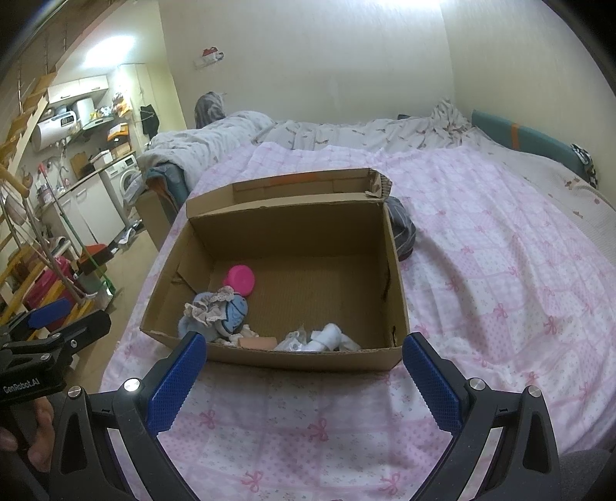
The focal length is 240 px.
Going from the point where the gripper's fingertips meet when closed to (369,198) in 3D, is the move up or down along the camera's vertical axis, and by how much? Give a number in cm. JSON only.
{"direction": "up", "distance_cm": 12.5}

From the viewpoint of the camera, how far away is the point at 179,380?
0.077 metres

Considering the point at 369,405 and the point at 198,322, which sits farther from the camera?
the point at 198,322

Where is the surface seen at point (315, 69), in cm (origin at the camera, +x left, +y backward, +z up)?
(-6.4, -117.7, 132.4)

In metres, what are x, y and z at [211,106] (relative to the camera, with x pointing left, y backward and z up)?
(0.526, -1.011, 0.888)

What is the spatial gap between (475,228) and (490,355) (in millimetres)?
267

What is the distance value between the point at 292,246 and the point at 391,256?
0.162 meters

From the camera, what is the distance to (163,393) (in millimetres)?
64

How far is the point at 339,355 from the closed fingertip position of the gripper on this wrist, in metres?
0.072

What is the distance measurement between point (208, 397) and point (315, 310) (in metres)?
0.179

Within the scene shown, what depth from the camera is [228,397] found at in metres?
0.235

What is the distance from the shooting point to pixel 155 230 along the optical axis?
921 millimetres

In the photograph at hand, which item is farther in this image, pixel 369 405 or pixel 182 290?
pixel 182 290

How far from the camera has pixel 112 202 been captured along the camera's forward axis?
6.441 feet

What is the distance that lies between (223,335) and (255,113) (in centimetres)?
131.4

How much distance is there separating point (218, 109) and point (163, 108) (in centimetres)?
256.5

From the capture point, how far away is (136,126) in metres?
2.069

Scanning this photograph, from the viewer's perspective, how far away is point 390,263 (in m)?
0.239

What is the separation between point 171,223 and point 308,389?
62.1cm

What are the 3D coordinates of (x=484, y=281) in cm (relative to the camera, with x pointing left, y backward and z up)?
(-26.1, -27.7, -2.1)

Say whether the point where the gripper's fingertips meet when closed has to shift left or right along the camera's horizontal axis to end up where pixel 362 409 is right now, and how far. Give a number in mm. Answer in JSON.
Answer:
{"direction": "right", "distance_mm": 54}

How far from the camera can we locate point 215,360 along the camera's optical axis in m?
0.263

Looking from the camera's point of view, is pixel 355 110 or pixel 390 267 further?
pixel 355 110

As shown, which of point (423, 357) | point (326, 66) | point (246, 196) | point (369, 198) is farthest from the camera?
point (326, 66)

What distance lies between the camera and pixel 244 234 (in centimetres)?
33.9

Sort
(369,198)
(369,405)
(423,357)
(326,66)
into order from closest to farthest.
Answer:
(423,357) → (369,405) → (369,198) → (326,66)

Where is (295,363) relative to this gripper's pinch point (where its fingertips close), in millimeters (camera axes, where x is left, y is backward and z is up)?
(11, -90, -58)
